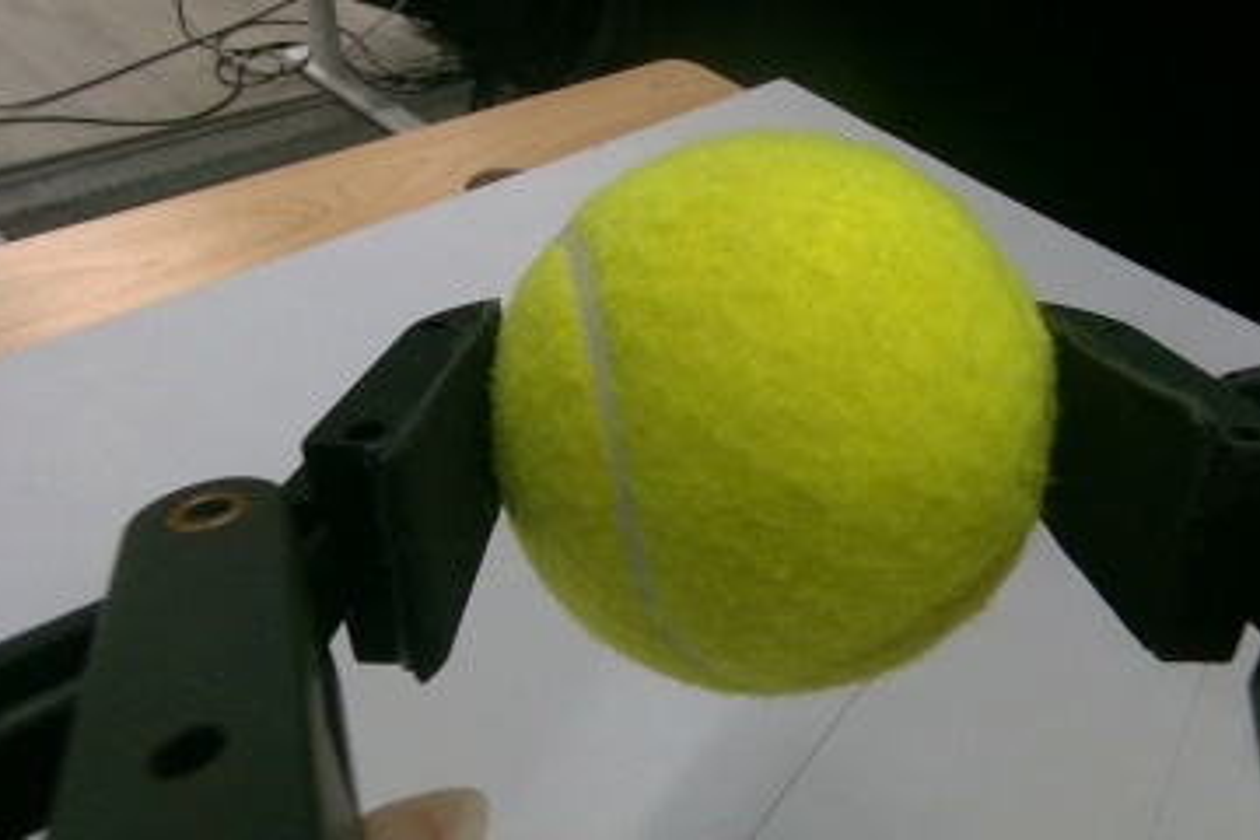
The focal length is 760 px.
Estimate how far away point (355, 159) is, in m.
0.441
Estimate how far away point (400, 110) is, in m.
1.774
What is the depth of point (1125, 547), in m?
0.086
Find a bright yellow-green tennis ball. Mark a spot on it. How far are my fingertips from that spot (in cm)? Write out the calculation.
Where the fingertips would meet: pixel (747, 387), depth: about 10.8 cm
Bright yellow-green tennis ball: pixel (771, 379), depth: about 6.1 cm
Forward = object depth - fingertip depth = 6.1 - 10.8 = -4.7 cm
Right of the fingertips: about 0.0 cm
Down from the fingertips: about 0.1 cm
Total distance = sqrt(forward^2 + right^2 + down^2) = sqrt((-4.7)^2 + 0.0^2 + 0.1^2) = 4.7 cm
